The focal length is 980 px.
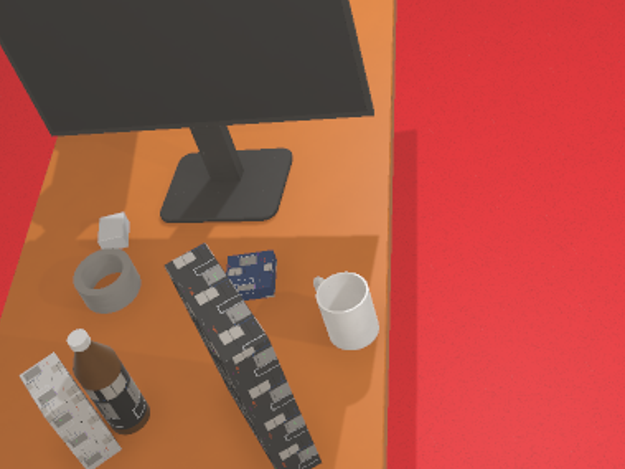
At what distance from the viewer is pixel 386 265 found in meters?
1.548

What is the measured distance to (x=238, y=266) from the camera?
1.581 metres

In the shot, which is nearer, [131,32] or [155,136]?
[131,32]

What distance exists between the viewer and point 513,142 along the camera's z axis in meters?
2.812

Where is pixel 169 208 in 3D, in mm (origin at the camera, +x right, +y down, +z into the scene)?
(-253, -46, 1738)

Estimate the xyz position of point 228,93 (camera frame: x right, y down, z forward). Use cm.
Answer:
(-13.4, -22.3, 158.2)

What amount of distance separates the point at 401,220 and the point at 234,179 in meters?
1.039

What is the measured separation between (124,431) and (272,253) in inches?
14.70

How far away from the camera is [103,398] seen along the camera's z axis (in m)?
1.364

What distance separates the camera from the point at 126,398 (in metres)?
1.386

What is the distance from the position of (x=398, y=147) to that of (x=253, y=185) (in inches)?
48.81

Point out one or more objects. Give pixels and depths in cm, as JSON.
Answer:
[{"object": "box", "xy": [244, 360], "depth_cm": 113.1}, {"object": "monitor", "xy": [183, 40], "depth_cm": 151.7}, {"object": "block", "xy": [114, 232], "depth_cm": 170.2}]

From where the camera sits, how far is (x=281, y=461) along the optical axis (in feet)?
4.215

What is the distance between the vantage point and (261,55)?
59.56 inches

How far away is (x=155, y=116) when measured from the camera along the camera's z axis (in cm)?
164.9

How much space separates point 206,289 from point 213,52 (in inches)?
18.64

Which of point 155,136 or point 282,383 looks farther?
point 155,136

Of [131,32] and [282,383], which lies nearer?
[282,383]
